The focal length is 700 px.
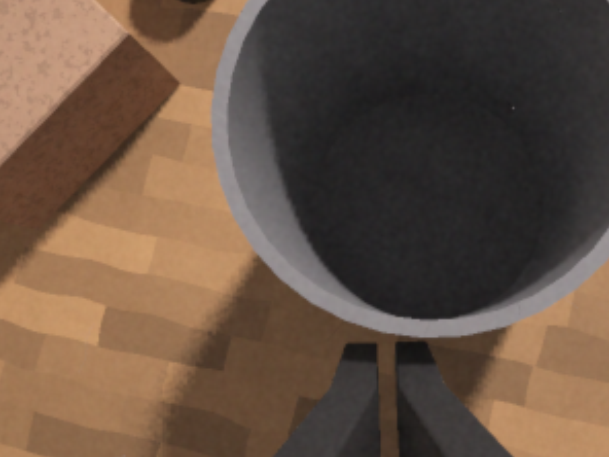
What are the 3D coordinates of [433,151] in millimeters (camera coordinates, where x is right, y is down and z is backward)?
(42, -25, -224)

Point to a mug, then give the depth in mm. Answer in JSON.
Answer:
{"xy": [441, 114], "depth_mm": 225}

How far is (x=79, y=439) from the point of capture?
0.772ft

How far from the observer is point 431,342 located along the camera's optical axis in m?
0.220

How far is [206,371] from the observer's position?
0.231 meters

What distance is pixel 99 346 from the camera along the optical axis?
0.782ft

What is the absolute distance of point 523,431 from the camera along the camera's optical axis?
212 mm

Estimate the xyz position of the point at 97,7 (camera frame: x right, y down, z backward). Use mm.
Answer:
(-58, -63, -206)

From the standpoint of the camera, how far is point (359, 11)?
0.160m

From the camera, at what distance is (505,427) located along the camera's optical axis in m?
0.213

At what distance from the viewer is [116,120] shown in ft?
0.763
